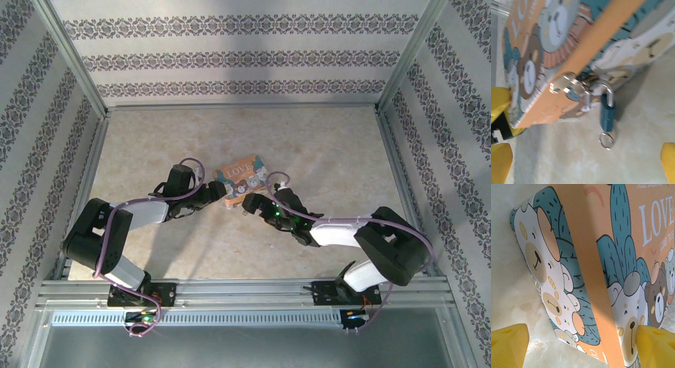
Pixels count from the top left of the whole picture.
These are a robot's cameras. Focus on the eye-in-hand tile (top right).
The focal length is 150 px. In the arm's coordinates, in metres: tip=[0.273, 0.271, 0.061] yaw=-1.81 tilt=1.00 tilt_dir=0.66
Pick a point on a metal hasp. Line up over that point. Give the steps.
Metal hasp: pixel (563, 82)
Going straight down, the gripper lands at: (633, 139)
Offset right in the image ≈ -0.007 m
Offset up in the image ≈ 0.042 m
Image right, in the arm's axes = (cos(yaw), sin(yaw)) = (cos(-1.81), sin(-1.81)) = (-0.237, -0.972)
Image up, in the arm's axes = (-sin(yaw), cos(yaw)) = (0.972, -0.237)
Move = offset right × image right + offset up × image up = -0.007 × (-0.237, -0.972) + 0.042 × (0.972, -0.237) = (0.042, -0.003) m
Goal = tip + move = (0.273, 0.271) + (0.042, -0.003) = (0.315, 0.268) m
Length of the move = √(0.042² + (-0.003)²) = 0.042 m
Lined up already (within 0.02 m)? 0.042 ≥ 0.02, so no
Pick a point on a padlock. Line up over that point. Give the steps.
Padlock: pixel (607, 114)
Going straight down, the gripper lands at: (633, 139)
Offset right in the image ≈ -0.008 m
Offset up in the image ≈ 0.022 m
Image right, in the arm's axes = (cos(yaw), sin(yaw)) = (cos(-1.81), sin(-1.81)) = (-0.237, -0.972)
Image up, in the arm's axes = (-sin(yaw), cos(yaw)) = (0.972, -0.237)
Move = offset right × image right + offset up × image up = -0.008 × (-0.237, -0.972) + 0.022 × (0.972, -0.237) = (0.023, 0.003) m
Goal = tip + move = (0.273, 0.271) + (0.023, 0.003) = (0.296, 0.274) m
Length of the move = √(0.023² + 0.003²) = 0.023 m
Lined up already (within 0.02 m)? 0.023 ≥ 0.02, so no
